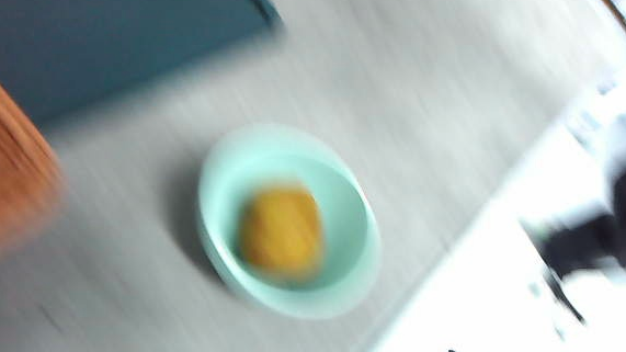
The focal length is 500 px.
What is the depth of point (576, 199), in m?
0.58
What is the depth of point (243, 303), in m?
0.34
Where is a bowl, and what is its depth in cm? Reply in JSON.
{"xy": [261, 156], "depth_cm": 35.4}
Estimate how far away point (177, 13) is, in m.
0.40
